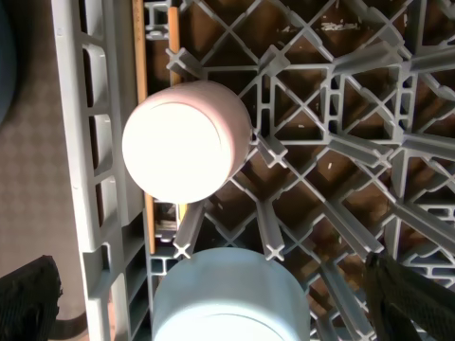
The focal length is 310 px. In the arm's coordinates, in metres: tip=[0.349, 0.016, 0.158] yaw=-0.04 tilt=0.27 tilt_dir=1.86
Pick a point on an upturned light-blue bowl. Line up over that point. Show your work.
Upturned light-blue bowl: at (227, 298)
Going straight down, the gripper lands at: (222, 176)
Gap right in the picture ≈ 0.007 m
Gap up in the picture ≈ -0.058 m
Picture right, in the arm's axes = (cos(yaw), sin(yaw)) = (cos(-0.04), sin(-0.04)) = (0.999, -0.040)
Picture up, in the arm's axes = (-sin(yaw), cos(yaw)) = (0.040, 0.999)
Move = gap right × picture right + gap up × picture up = 0.007 × (0.999, -0.040) + (-0.058) × (0.040, 0.999) = (0.005, -0.058) m
Goal = tip + move = (0.349, 0.016) + (0.005, -0.058) = (0.354, -0.042) m
Distance to move = √(0.005² + (-0.058)²) = 0.058 m
Lined up to begin with (within 0.02 m)? 0.058 ≥ 0.02, so no
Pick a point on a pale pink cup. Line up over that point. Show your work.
Pale pink cup: at (187, 142)
Going straight down, the gripper lands at: (222, 176)
Gap right in the picture ≈ -0.014 m
Gap up in the picture ≈ 0.037 m
Picture right, in the arm's axes = (cos(yaw), sin(yaw)) = (cos(-0.04), sin(-0.04)) = (0.999, -0.040)
Picture up, in the arm's axes = (-sin(yaw), cos(yaw)) = (0.040, 0.999)
Move = gap right × picture right + gap up × picture up = -0.014 × (0.999, -0.040) + 0.037 × (0.040, 0.999) = (-0.013, 0.038) m
Goal = tip + move = (0.349, 0.016) + (-0.013, 0.038) = (0.336, 0.054) m
Distance to move = √((-0.013)² + 0.038²) = 0.040 m
Lined up to begin with (within 0.02 m)? 0.040 ≥ 0.02, so no
